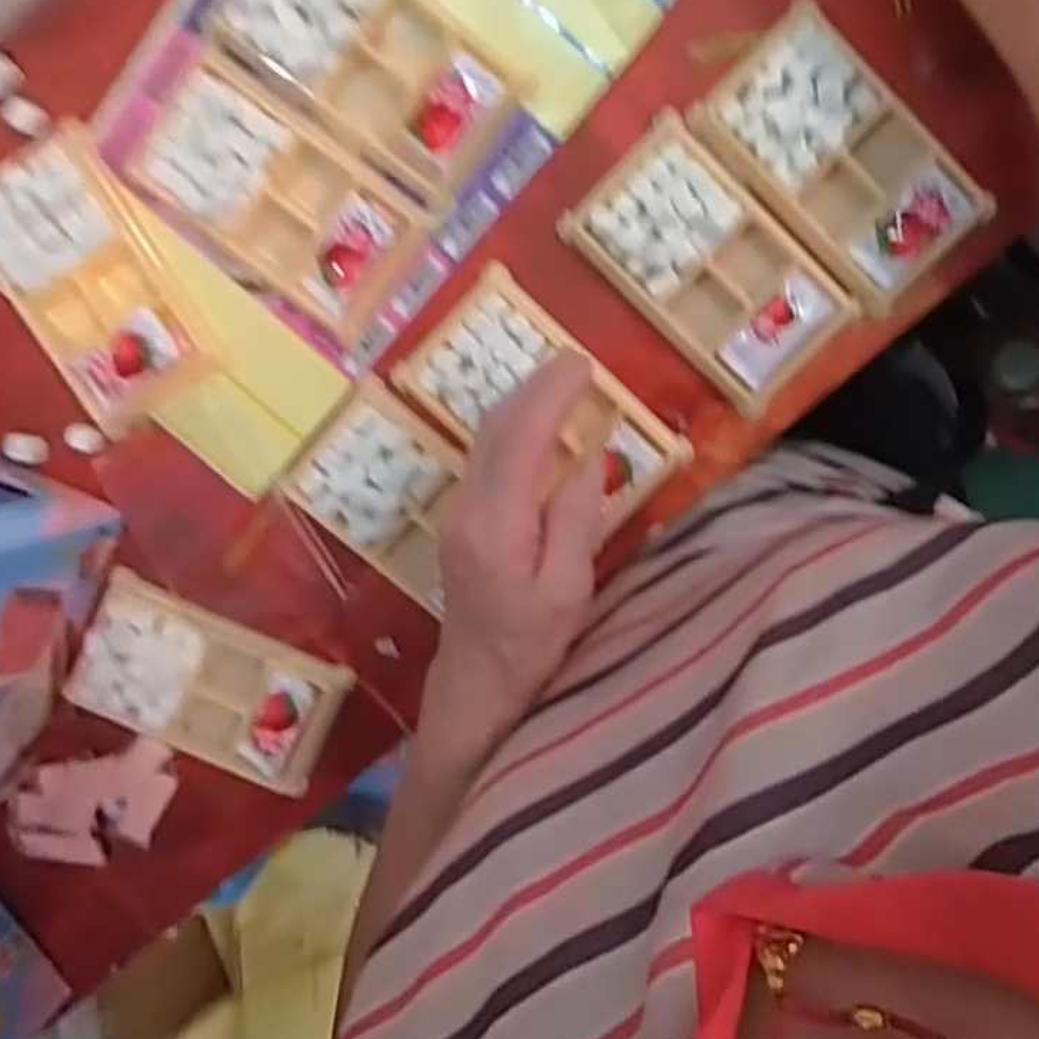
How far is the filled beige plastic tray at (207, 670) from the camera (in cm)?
43.6
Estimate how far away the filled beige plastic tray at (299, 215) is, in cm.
39.4
